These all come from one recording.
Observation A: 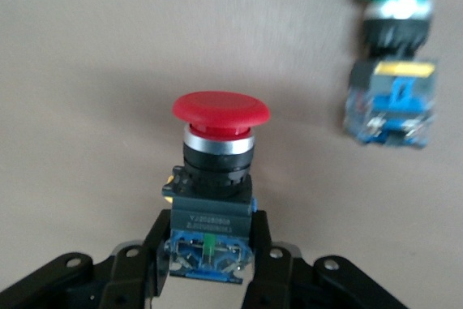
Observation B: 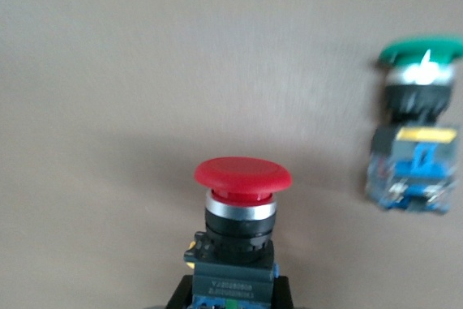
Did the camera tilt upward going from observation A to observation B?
Yes
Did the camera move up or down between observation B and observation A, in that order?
Down
